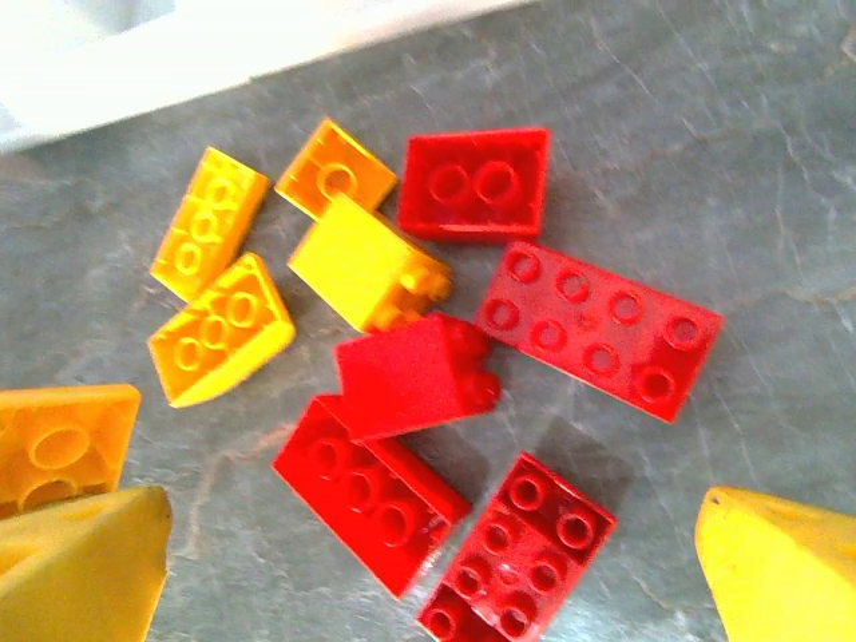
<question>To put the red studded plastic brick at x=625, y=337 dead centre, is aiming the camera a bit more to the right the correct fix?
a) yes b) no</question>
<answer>a) yes</answer>
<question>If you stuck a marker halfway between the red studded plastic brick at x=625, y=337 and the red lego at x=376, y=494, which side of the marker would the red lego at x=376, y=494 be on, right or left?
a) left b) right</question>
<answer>a) left</answer>
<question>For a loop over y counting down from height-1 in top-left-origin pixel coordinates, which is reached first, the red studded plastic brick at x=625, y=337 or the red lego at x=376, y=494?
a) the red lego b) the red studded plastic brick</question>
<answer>a) the red lego</answer>
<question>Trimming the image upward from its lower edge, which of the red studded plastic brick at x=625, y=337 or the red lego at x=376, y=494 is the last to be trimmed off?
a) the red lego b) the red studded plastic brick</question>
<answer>b) the red studded plastic brick</answer>
